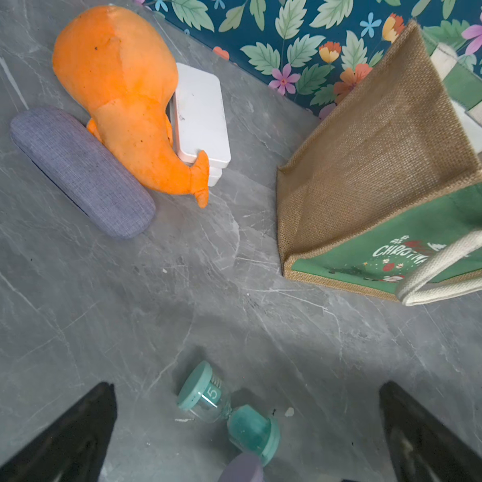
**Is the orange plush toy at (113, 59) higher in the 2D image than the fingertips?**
yes

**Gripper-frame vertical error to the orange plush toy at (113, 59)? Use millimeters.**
up: 120 mm

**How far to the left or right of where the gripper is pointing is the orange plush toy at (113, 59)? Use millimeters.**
left: 139 mm

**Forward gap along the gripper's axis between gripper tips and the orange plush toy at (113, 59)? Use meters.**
0.257 m

